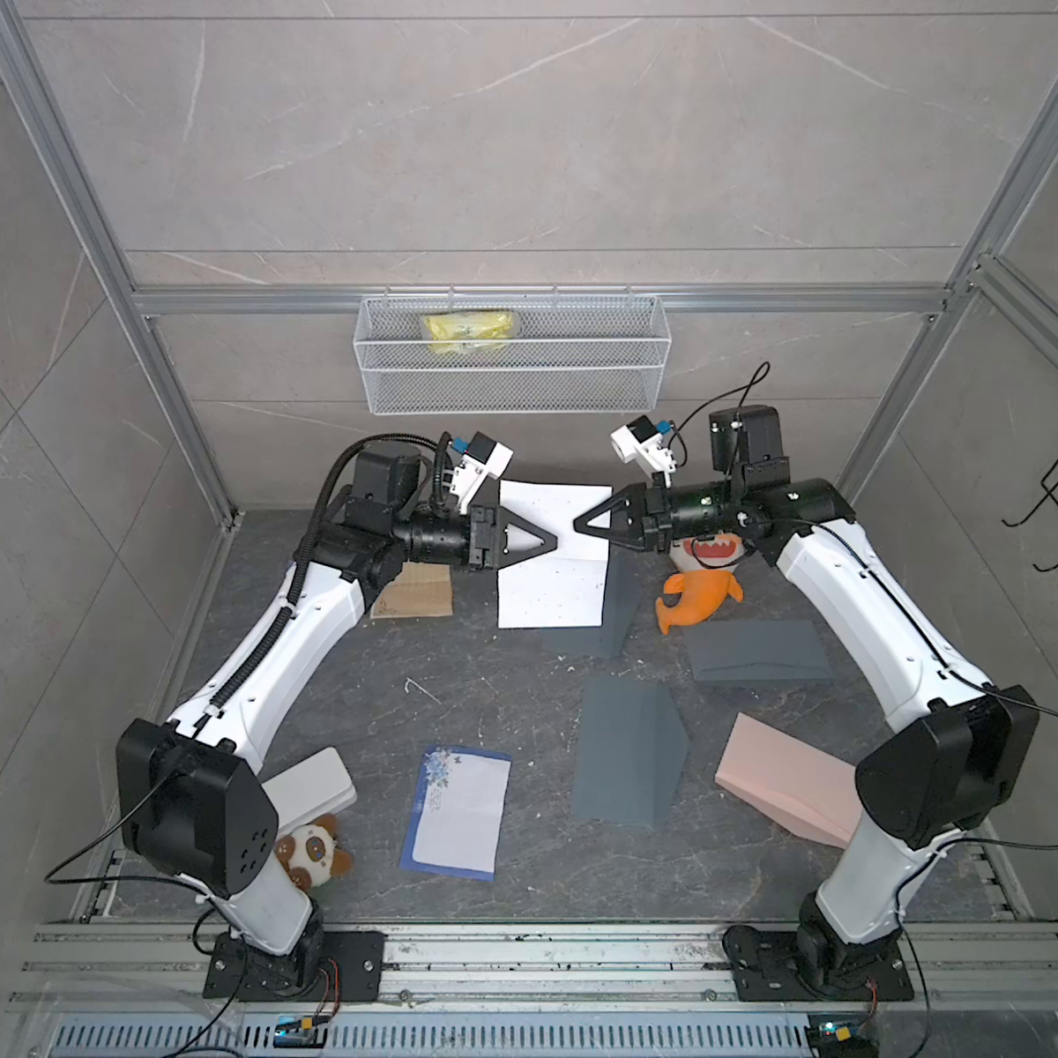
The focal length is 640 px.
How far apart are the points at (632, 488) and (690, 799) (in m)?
0.467
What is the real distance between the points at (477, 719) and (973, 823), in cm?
60.4
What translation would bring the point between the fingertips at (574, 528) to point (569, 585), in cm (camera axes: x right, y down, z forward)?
-0.5, 6.4, 0.9
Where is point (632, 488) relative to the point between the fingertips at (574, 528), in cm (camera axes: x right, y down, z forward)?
5.9, -4.1, -2.7
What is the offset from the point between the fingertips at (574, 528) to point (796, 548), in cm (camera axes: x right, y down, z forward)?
17.8, 2.6, -14.7
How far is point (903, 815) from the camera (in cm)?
49.2
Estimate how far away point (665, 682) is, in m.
0.994
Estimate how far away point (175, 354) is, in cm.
101.5
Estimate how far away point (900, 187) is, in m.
0.844
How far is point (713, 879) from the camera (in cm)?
81.8
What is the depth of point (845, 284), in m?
0.930
